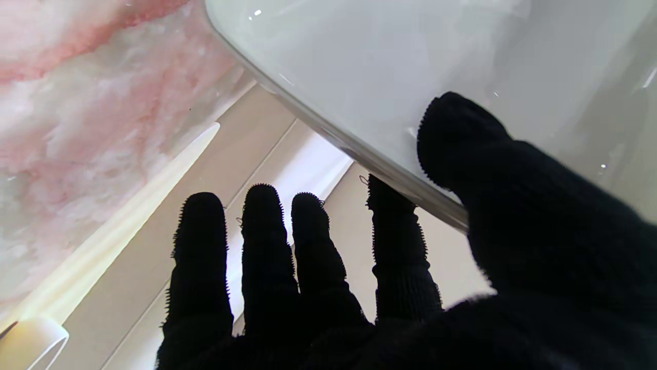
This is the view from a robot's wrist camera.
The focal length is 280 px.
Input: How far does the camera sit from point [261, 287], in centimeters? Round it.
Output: ~10 cm
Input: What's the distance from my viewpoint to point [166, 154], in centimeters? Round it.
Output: ~30 cm
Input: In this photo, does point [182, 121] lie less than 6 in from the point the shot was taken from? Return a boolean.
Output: False
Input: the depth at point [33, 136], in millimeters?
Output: ~181 mm
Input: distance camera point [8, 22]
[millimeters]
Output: ~135 mm
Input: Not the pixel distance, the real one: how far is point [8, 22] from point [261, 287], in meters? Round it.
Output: ~0.18 m
